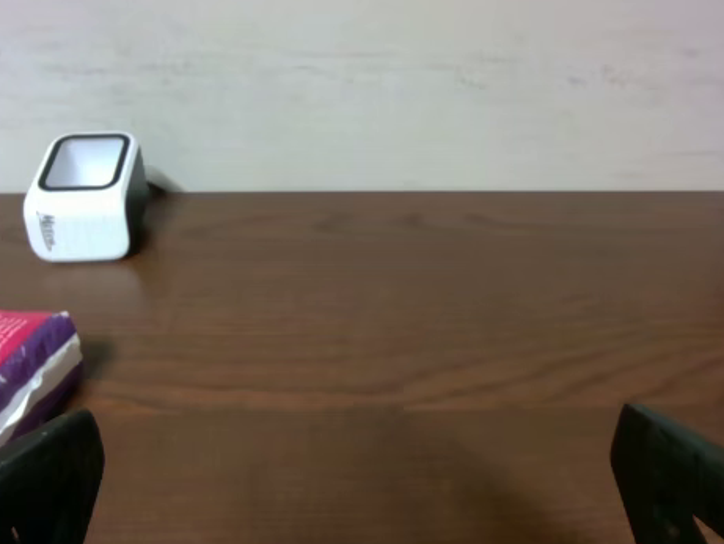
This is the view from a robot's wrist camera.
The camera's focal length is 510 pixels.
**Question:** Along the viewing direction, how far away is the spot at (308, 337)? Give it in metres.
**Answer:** 0.380 m.

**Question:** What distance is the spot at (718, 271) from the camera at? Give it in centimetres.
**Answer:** 47.2 cm.

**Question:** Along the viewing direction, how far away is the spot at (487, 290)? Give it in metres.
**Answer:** 0.437 m.

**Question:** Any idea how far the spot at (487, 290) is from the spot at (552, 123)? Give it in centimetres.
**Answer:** 26.3 cm.

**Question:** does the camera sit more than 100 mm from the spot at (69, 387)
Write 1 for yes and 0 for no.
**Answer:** 1

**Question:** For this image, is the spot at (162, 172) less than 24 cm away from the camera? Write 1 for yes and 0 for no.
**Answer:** 0

